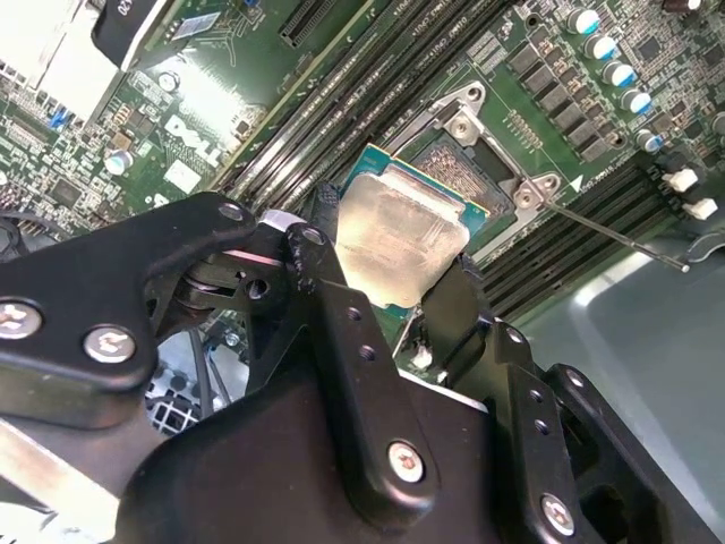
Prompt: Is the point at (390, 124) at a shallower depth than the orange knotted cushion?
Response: Not in this picture

Prompt: I'd like the distance from the camera to the point at (286, 401). Roughly is fine. Spell it out.
Response: Seven centimetres

Prompt: quick q: the cpu farther from cam than the point at (327, 62)?
Response: No

